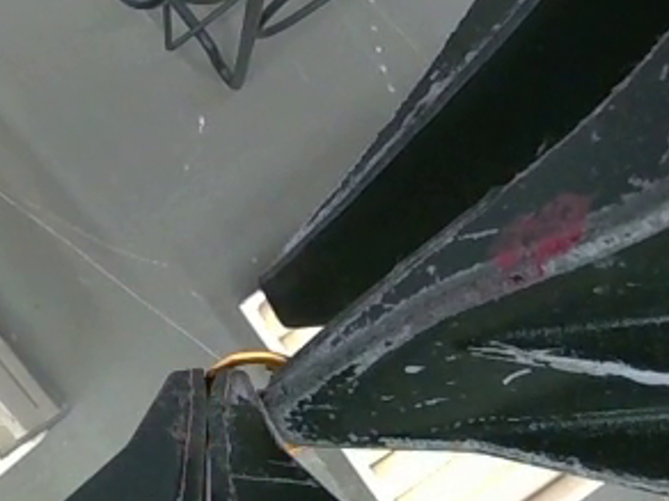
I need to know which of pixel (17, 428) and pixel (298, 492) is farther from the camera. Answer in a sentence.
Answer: Pixel (17, 428) is the farther one.
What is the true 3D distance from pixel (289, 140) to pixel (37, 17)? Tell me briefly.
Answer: Just about 4.6 inches.
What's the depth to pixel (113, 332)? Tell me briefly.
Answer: Maybe 14.2 inches.
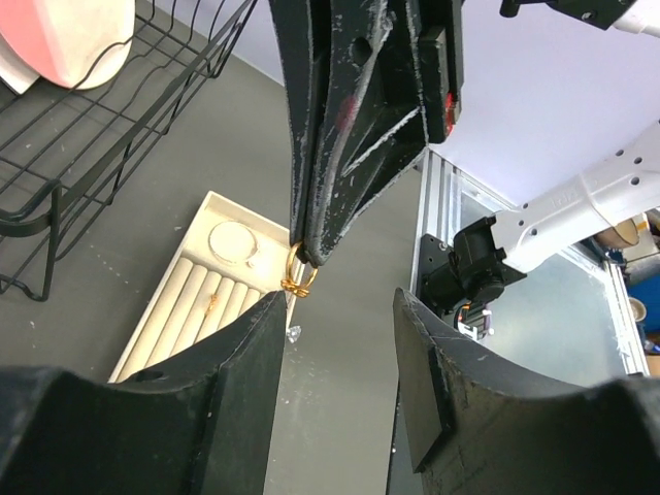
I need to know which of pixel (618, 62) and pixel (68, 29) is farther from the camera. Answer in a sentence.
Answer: Pixel (618, 62) is the farther one.
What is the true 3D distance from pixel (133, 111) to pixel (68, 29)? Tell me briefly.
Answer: Just about 3.9 inches.
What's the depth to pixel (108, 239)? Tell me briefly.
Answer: Maybe 15.8 inches.
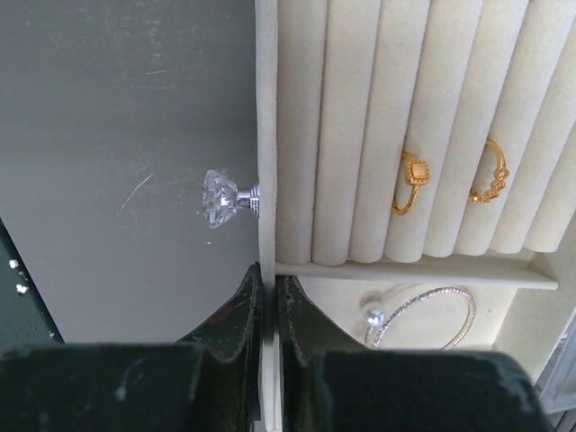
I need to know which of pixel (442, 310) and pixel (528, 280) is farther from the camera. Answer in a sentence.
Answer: Pixel (442, 310) is the farther one.
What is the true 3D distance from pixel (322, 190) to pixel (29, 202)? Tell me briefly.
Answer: Just about 5.7 inches.
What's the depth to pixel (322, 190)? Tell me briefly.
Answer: Maybe 6.1 inches.
